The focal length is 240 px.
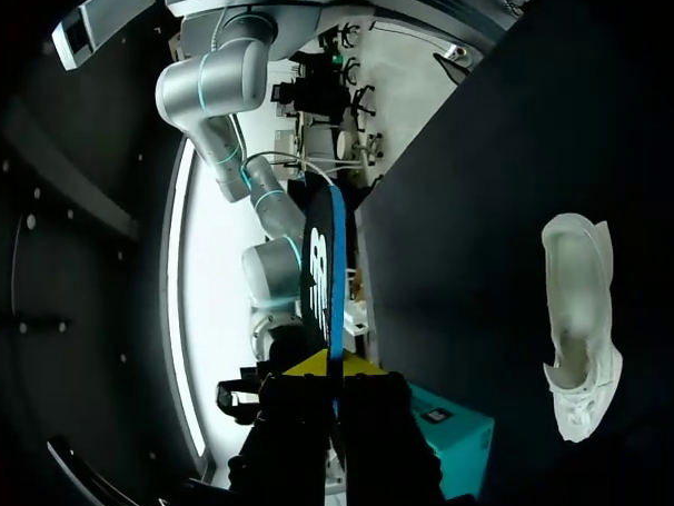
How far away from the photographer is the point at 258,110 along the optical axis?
11.583ft

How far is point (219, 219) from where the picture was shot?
3.04 meters

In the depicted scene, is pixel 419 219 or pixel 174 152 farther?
pixel 174 152

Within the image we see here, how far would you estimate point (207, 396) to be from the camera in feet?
7.97

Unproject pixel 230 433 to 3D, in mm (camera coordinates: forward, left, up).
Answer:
(2351, 1520, -2545)

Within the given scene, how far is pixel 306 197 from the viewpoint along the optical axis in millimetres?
1889

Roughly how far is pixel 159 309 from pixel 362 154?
3210 mm

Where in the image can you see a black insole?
(321, 266)

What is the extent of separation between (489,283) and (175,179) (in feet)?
11.59

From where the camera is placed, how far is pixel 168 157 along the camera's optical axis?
2.69m

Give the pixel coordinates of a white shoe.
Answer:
(580,321)

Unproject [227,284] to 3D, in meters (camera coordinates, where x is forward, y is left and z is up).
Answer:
(2.867, 1.456, -0.406)

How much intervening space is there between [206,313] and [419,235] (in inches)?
118.89

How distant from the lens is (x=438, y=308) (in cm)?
49.8

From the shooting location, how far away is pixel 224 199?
122.72 inches

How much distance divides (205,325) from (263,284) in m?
2.97

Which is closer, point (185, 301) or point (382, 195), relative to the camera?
point (382, 195)

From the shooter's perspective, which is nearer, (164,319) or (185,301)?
(164,319)

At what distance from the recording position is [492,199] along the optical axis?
0.34 metres
